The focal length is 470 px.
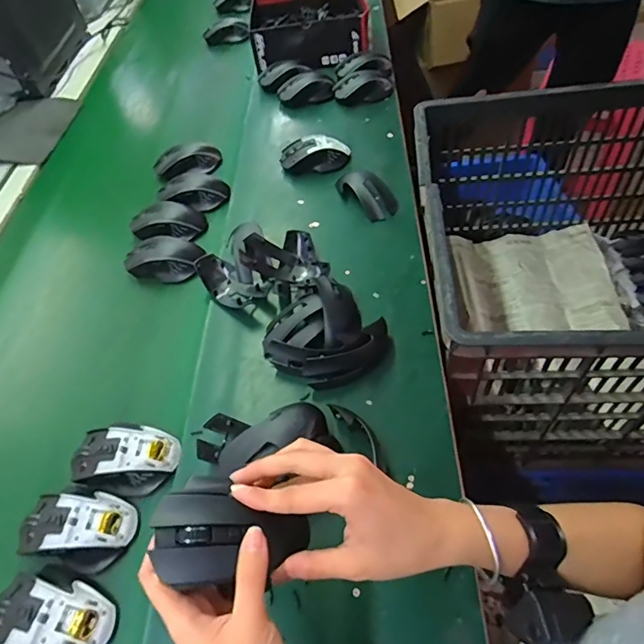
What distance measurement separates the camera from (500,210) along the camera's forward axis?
0.93 metres

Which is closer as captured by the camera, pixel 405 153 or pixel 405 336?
pixel 405 336

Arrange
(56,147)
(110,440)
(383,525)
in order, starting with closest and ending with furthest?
(383,525), (110,440), (56,147)

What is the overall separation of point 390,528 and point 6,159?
39.62 inches

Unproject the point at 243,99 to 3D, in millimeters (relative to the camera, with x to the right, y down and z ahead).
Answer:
(-164, -466, 989)

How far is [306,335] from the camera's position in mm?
571

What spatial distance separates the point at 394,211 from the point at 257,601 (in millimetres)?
572

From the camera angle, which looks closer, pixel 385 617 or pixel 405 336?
pixel 385 617

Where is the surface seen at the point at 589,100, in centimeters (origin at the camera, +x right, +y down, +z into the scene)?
(43.4, -35.9, 76.6)

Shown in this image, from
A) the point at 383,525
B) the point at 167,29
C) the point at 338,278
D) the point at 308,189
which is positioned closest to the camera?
the point at 383,525

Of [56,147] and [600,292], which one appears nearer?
[600,292]

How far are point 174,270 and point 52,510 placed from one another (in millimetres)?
344

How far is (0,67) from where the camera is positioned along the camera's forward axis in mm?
989

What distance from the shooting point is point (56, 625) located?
16.38 inches

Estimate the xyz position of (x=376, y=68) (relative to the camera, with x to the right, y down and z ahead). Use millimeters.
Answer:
(108, -502, 935)

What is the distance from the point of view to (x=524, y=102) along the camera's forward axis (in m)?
0.75

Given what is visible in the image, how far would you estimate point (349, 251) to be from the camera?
67.0cm

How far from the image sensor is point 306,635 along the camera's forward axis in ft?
1.31

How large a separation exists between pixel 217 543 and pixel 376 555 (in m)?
0.10

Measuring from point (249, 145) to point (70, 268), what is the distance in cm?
37.6

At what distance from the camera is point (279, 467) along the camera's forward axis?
0.33 m

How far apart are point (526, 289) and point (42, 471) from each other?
0.85 metres

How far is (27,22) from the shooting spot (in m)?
0.99
